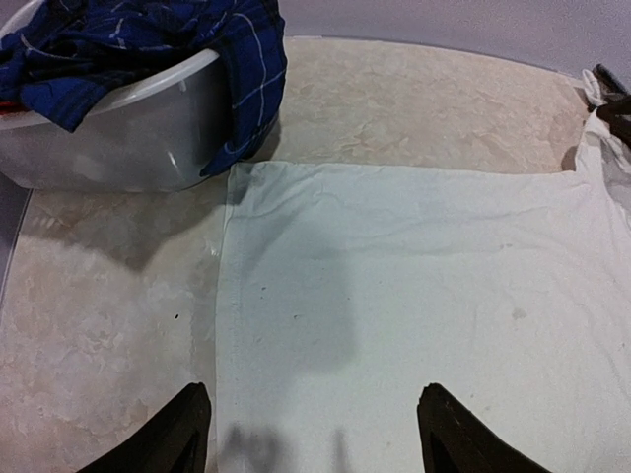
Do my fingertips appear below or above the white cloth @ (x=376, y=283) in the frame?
Below.
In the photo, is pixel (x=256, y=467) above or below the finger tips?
Below.
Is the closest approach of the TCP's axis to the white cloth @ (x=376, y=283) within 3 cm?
No.
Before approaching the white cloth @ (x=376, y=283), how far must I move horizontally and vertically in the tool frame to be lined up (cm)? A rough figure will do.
Right by 5 cm / down by 7 cm.
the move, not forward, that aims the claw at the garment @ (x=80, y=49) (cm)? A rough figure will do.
Left by 15 cm / up by 13 cm.
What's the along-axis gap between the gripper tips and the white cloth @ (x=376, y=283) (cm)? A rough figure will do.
17 cm.
